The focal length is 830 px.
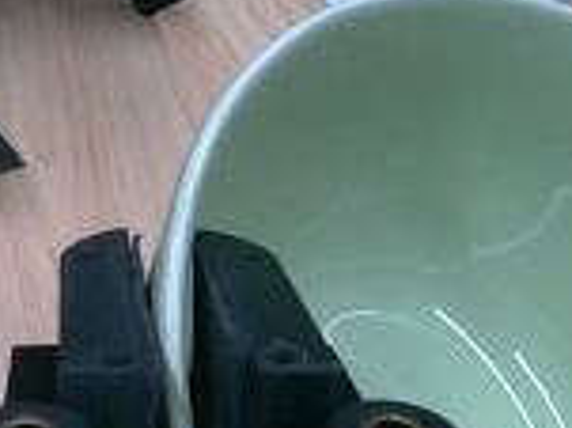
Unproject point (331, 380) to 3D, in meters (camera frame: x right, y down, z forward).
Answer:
(0.004, 0.014, 0.073)

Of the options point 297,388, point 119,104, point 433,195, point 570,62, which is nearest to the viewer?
point 297,388

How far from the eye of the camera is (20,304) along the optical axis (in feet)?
0.723

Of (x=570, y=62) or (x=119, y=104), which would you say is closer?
(x=570, y=62)

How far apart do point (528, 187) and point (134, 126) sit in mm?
140

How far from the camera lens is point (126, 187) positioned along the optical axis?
25.1 cm

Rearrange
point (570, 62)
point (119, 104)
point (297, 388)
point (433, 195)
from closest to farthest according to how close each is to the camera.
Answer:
point (297, 388) → point (570, 62) → point (433, 195) → point (119, 104)

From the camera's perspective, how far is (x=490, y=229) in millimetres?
172

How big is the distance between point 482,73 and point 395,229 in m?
0.036

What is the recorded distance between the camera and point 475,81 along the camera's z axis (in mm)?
151

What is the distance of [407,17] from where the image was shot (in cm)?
13.4

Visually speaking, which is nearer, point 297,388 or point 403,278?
point 297,388

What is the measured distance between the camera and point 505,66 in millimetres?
148

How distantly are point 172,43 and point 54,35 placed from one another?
0.042 metres

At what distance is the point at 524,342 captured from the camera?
0.176m

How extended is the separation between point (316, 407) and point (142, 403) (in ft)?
0.049

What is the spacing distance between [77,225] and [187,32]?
0.309 feet

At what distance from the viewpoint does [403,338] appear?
6.99 inches

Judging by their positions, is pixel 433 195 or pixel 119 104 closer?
pixel 433 195

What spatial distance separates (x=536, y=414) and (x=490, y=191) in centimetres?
4.6

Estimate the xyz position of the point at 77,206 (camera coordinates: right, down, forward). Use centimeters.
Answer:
(-6.3, -0.2, 24.4)

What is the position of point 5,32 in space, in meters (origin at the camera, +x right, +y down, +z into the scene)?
(-0.101, -0.066, 0.286)

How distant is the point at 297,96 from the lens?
0.131 m
